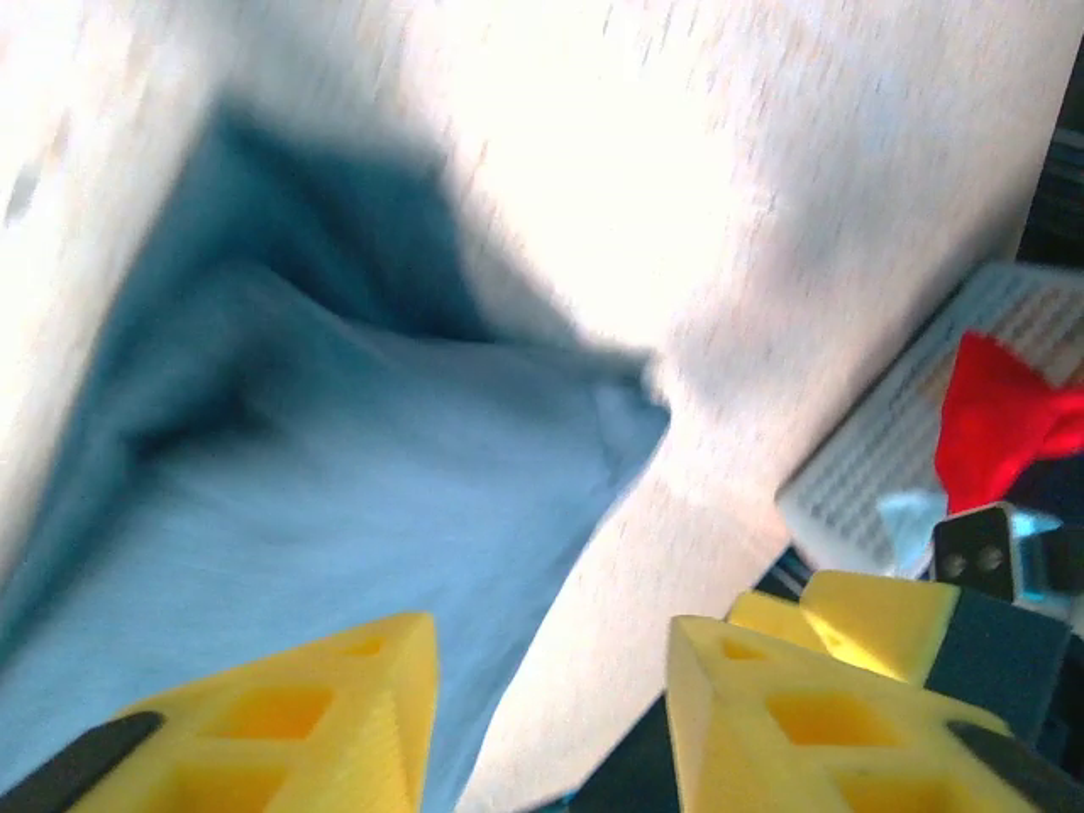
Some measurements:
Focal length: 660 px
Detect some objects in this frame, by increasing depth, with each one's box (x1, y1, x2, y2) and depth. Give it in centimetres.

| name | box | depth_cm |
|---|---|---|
| blue cloth | [0, 113, 667, 813] | 16.2 |
| red cloth | [935, 332, 1084, 513] | 43.5 |

